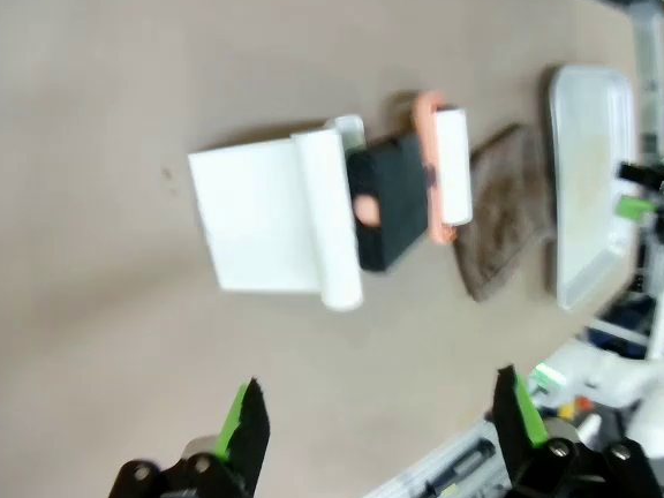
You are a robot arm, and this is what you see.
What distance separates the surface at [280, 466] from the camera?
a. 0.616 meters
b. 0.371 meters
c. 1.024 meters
b. 0.371 meters
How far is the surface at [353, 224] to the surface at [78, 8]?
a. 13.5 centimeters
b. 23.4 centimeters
b. 23.4 centimeters
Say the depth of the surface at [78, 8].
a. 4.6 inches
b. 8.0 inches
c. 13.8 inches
b. 8.0 inches
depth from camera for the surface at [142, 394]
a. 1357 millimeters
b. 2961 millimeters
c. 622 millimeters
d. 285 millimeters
d. 285 millimeters
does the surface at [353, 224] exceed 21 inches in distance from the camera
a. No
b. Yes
a. No
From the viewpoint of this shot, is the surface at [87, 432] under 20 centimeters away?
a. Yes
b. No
b. No
